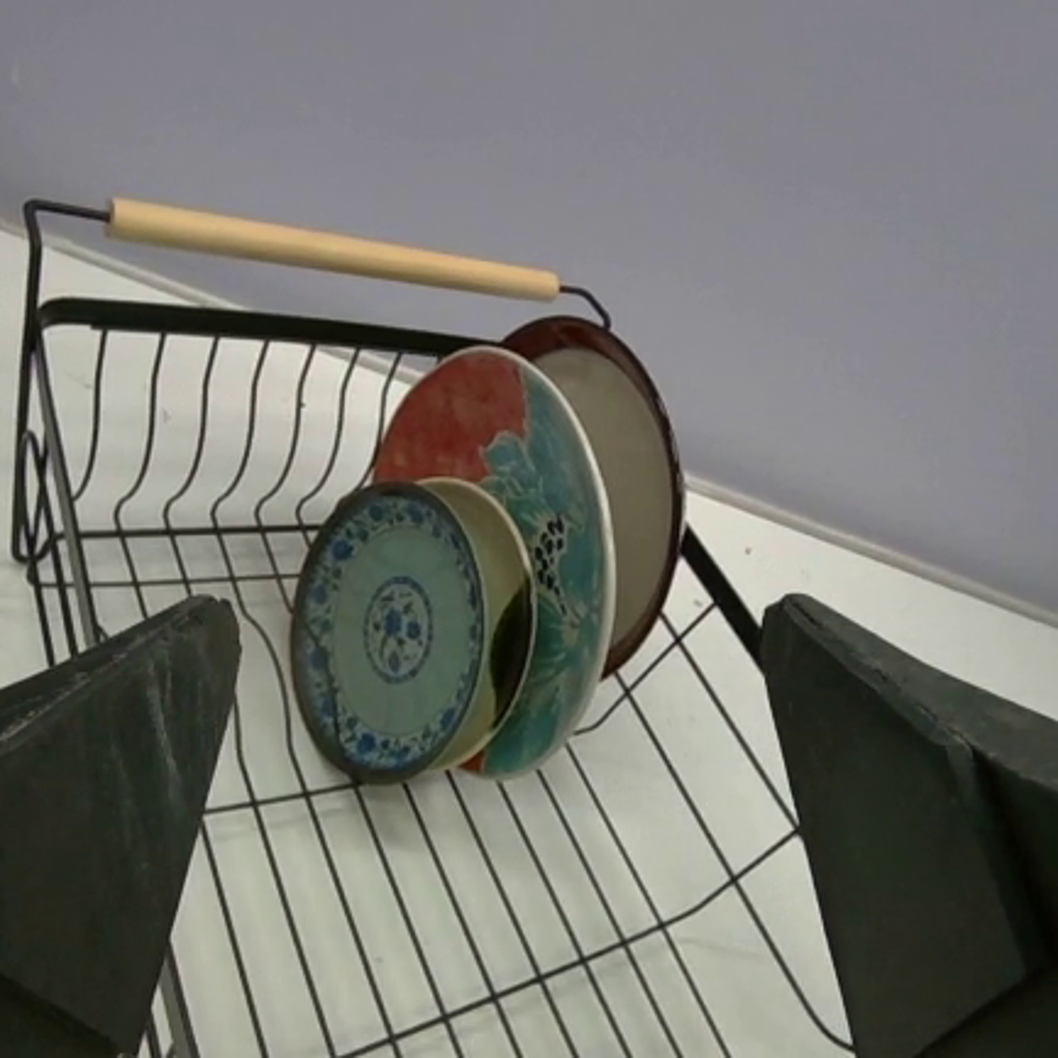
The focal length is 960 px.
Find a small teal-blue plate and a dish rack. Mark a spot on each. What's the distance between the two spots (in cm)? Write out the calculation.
Small teal-blue plate: at (387, 612), depth: about 49.1 cm
Dish rack: at (597, 917), depth: about 49.0 cm
Difference across the image: about 19.1 cm
Depth difference = 49.1 - 49.0 = 0.1 cm
Distance = sqrt(difference across the image^2 + depth difference^2) = sqrt(19.1^2 + 0.1^2) = 19.1 cm
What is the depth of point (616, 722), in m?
0.600
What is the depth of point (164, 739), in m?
0.122
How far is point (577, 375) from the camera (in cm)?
49.9
